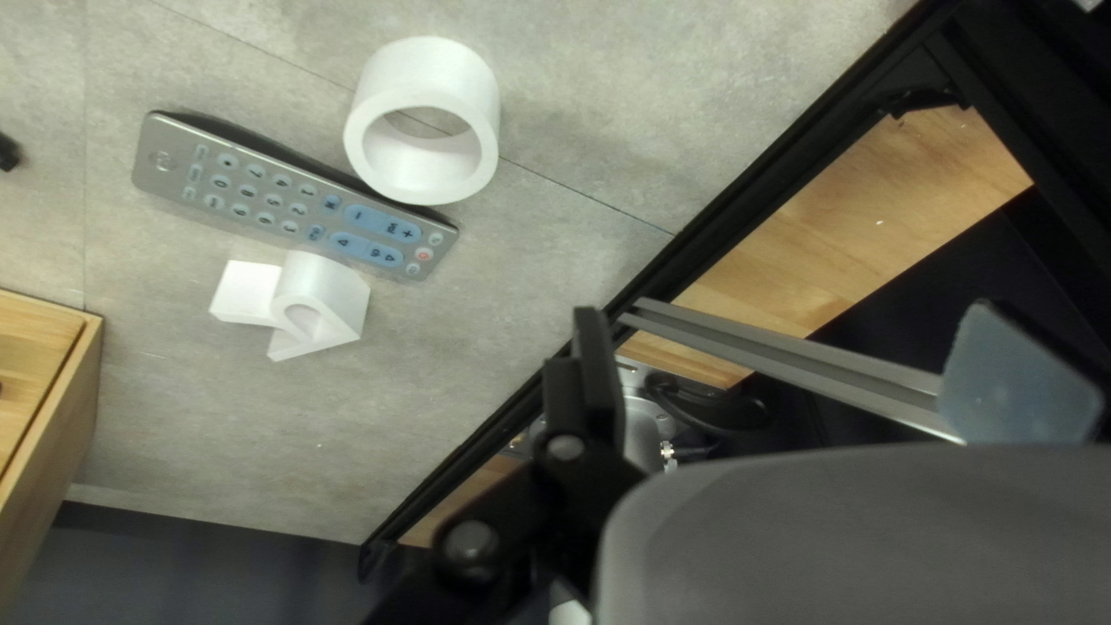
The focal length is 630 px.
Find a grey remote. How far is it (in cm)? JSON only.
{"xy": [210, 165], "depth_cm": 28.9}
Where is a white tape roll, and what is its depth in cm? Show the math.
Position in the image: (422, 72)
Edge pixels: (418, 203), (425, 36)
Apparent size = sqrt((425 - 418)**2 + (203 - 36)**2) = 167 px
Real size ~ 7.2 cm
Depth = focal length * real size / apparent size = 630 * 7.2 / 167 = 27.2 cm
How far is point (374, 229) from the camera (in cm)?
33.2
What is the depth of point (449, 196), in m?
0.291
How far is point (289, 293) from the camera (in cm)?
34.5
